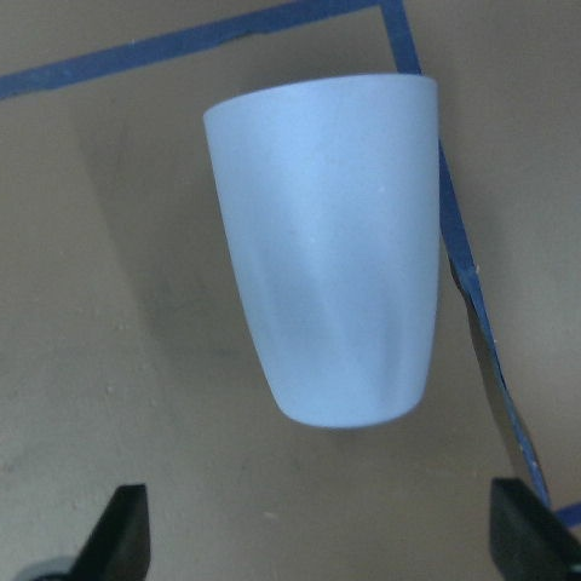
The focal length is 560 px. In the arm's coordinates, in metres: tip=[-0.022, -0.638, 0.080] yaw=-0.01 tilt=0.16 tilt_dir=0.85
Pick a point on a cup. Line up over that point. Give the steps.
Cup: pixel (326, 242)
Where the gripper would land: (285, 433)
Error right in the image ≈ 0.007 m
Error up in the image ≈ 0.073 m
Image right, in the arm's axes = (cos(yaw), sin(yaw)) = (cos(-0.01), sin(-0.01)) = (1.000, -0.010)
Image up, in the arm's axes = (-sin(yaw), cos(yaw)) = (0.010, 1.000)
Move = error right × image right + error up × image up = 0.007 × (1.000, -0.010) + 0.073 × (0.010, 1.000) = (0.008, 0.073) m
New position = tip + move = (-0.022, -0.638) + (0.008, 0.073) = (-0.014, -0.565) m
Length of the move = √(0.008² + 0.073²) = 0.073 m
Lined up to begin with (within 0.02 m)? 0.073 ≥ 0.02, so no
